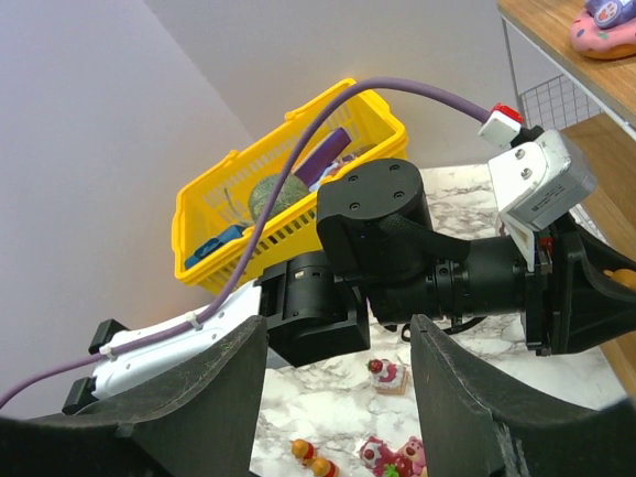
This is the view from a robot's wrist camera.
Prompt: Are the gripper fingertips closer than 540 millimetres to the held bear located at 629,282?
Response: Yes.

